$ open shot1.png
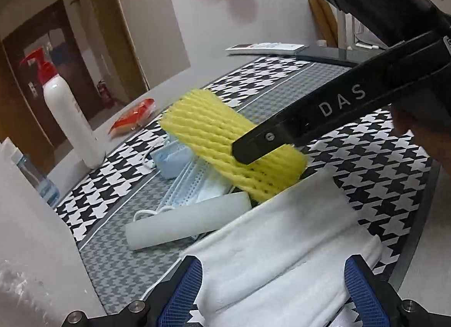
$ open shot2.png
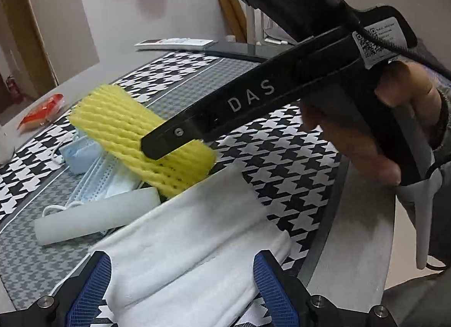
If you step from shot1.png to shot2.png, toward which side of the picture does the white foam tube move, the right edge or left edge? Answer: left edge
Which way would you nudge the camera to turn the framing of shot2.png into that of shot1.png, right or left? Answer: left
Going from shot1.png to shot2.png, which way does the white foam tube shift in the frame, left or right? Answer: left
